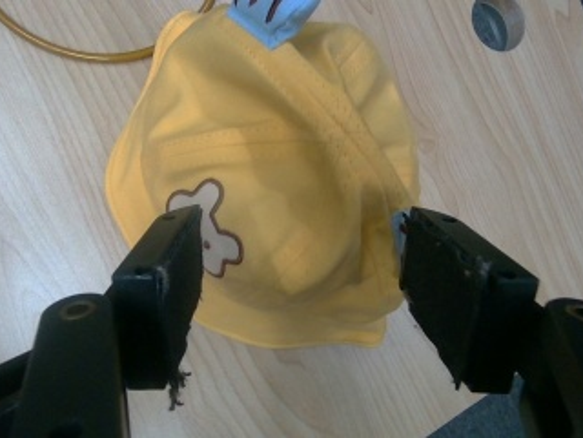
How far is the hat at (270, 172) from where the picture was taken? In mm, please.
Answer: 163
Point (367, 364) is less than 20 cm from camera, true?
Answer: No
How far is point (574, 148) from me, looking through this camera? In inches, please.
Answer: 13.5
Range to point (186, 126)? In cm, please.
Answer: 17.7
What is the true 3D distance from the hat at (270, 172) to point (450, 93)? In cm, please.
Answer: 21.1
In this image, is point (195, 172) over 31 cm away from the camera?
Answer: No
